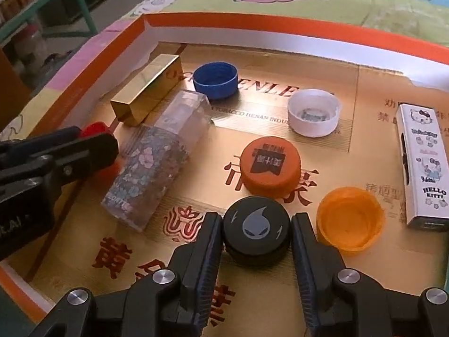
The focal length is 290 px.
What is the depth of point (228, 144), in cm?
16.3
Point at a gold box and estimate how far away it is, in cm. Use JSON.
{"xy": [155, 81], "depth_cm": 18.0}
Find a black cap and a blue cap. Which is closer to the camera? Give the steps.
Black cap: at (255, 226), depth ≈ 11.7 cm
Blue cap: at (216, 78), depth ≈ 19.2 cm
Comparison: 11.7 < 19.2
Closer: black cap
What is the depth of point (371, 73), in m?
0.195
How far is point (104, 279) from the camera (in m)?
0.120
